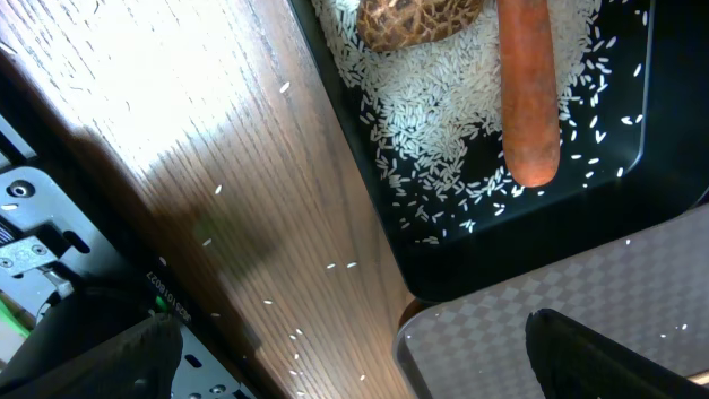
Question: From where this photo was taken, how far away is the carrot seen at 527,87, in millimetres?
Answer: I'd say 178 millimetres.

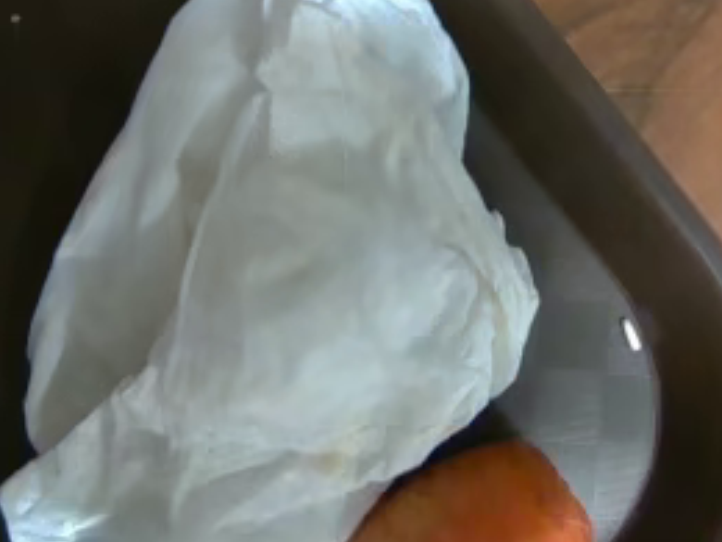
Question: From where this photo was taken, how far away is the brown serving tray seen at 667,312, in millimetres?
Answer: I'd say 153 millimetres.

